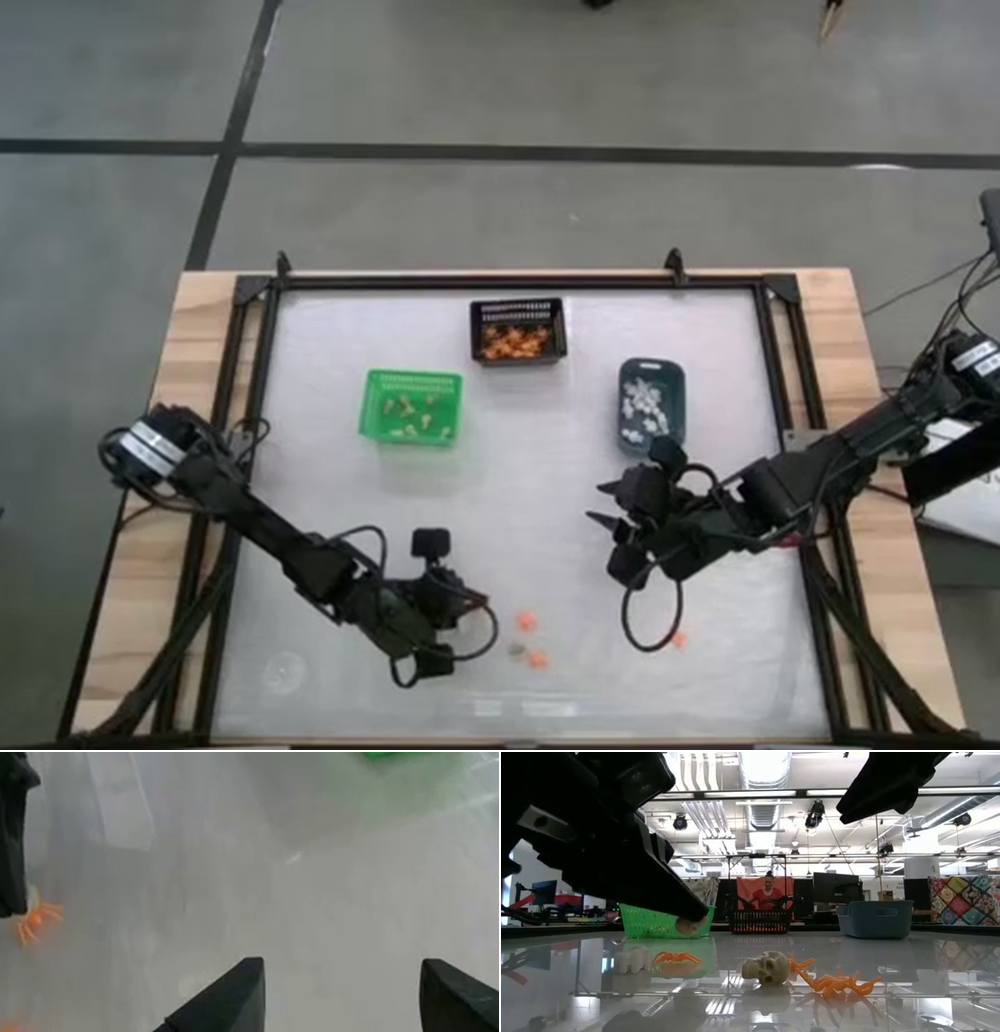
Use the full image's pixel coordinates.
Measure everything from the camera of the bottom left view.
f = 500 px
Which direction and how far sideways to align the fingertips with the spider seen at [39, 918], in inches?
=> left: 6.7 inches
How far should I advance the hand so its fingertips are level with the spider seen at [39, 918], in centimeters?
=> ~17.7 centimeters
